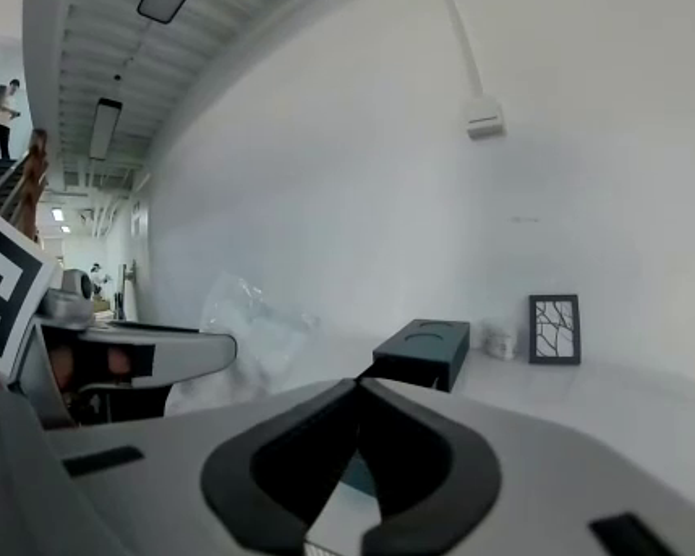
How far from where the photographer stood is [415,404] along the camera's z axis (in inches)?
3.22

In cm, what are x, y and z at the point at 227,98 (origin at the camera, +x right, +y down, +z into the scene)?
(-71.1, -102.7, 112.4)

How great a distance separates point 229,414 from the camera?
0.07 m

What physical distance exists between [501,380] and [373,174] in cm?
60.8

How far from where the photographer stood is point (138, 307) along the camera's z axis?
2.65 metres

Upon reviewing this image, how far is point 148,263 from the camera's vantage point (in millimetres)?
2181

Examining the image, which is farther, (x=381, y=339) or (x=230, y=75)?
(x=230, y=75)

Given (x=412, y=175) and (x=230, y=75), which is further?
(x=230, y=75)

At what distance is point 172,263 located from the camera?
1.69m

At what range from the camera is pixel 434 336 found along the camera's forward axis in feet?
1.65

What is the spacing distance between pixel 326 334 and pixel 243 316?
66.3 cm

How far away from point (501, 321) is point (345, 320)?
0.45 m

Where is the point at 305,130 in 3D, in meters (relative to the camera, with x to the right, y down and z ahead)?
(-0.160, -0.540, 0.801)

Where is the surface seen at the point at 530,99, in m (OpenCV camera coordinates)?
(0.438, -0.416, 0.406)

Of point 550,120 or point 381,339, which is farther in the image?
point 381,339

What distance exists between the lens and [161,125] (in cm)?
196.6

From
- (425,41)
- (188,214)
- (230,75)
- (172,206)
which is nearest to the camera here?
(425,41)

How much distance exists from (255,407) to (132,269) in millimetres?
3913

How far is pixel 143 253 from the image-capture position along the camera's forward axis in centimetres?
230.8

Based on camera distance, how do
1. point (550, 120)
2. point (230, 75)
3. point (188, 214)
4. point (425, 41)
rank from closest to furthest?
point (550, 120) → point (425, 41) → point (230, 75) → point (188, 214)

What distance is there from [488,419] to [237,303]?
181 mm

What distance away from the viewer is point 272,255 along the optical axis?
95.1 cm

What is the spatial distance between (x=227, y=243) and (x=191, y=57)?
5.232 ft
